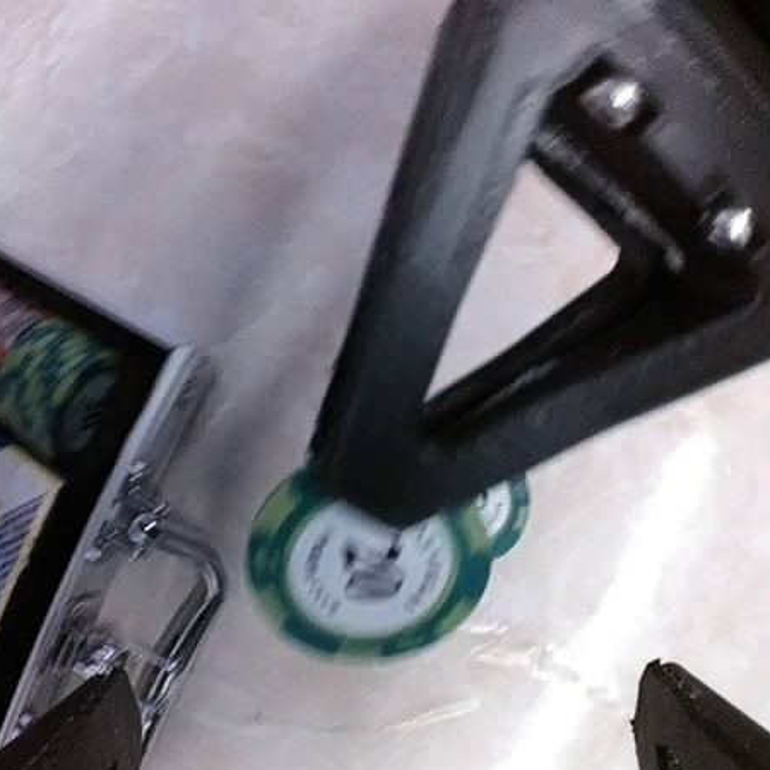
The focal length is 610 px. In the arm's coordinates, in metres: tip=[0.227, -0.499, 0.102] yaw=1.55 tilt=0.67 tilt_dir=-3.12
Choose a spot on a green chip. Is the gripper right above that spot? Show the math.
Green chip: pixel (358, 589)
Spot straight below the gripper: (391, 631)
Offset right in the picture ≈ -0.003 m
Offset up in the picture ≈ 0.022 m
Picture right, in the arm's axes = (cos(yaw), sin(yaw)) = (cos(1.55), sin(1.55)) = (0.021, 1.000)
Picture up, in the arm's axes = (-sin(yaw), cos(yaw)) = (-1.000, 0.021)
Move = offset right * picture right + offset up * picture up = -0.003 * (0.021, 1.000) + 0.022 * (-1.000, 0.021) = (-0.022, -0.003) m
New position = tip + move = (0.227, -0.499) + (-0.022, -0.003) = (0.205, -0.502) m
Distance to move = sqrt((-0.022)^2 + (-0.003)^2) = 0.022 m
Lined up (within 0.02 m)? 0.022 >= 0.02, so no
